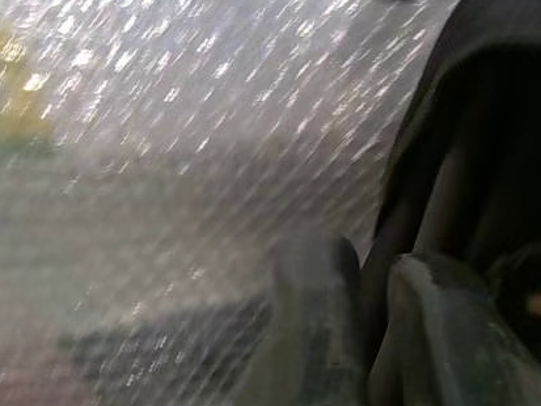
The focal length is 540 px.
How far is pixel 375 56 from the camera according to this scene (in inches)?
7.38

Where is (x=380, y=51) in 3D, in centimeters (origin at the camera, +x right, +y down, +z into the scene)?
(3.9, -5.4, 18.7)

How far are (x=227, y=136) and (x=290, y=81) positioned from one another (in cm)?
2.9

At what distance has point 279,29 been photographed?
177 millimetres

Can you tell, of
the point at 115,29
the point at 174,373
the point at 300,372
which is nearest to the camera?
the point at 300,372

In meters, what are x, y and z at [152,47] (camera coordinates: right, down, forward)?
(-0.036, -0.048, 0.169)

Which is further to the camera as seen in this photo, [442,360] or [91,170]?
[91,170]

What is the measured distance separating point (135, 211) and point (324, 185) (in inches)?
2.73

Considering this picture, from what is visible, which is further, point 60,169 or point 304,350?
point 60,169

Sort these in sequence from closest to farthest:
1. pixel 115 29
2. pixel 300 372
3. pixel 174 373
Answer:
pixel 300 372
pixel 115 29
pixel 174 373

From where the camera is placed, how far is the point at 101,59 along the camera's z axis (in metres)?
0.168

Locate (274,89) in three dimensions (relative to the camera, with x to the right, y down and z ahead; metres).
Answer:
(0.002, -0.039, 0.184)

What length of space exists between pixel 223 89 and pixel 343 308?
0.405 ft

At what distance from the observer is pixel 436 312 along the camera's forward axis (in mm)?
69

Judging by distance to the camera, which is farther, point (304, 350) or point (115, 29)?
point (115, 29)

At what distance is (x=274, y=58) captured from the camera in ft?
0.590

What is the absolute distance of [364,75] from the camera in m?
0.189

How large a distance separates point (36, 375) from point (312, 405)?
0.196m

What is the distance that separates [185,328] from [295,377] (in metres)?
0.170

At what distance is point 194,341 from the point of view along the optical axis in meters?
0.226

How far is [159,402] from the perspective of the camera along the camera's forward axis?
0.237 m

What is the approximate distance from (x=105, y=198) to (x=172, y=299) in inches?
1.99

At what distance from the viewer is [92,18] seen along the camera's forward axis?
163 mm
